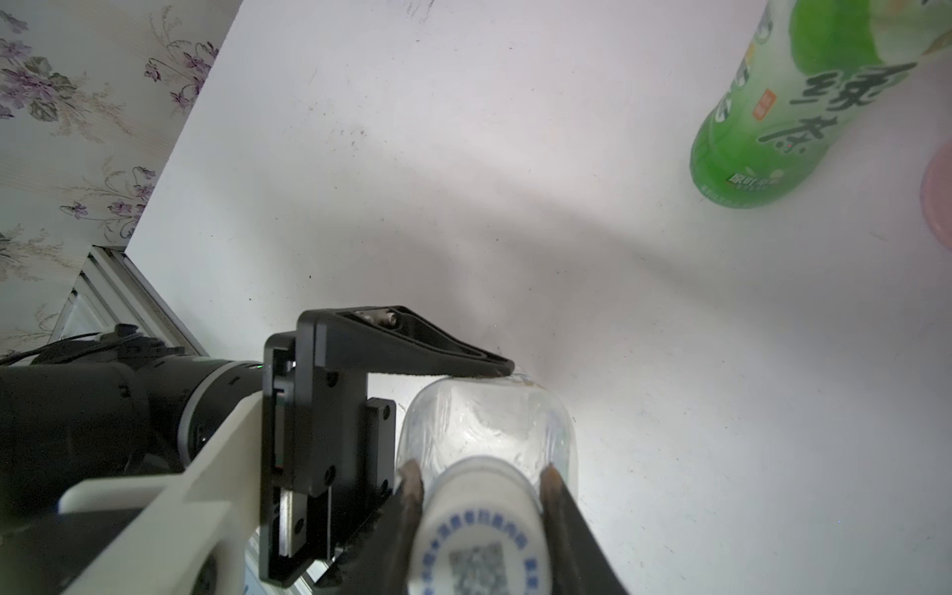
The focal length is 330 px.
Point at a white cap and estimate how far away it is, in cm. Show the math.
Pixel: (479, 536)
Endpoints: (419, 525), (543, 525)
Size in the image = 543 - 419 = 124 px
Actual size ≈ 2.6 cm
Depth = focal length * actual size / size in the image = 330 * 2.6 / 124 = 6.9 cm
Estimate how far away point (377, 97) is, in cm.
35.6
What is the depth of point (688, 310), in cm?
24.1
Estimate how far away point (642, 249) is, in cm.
25.5
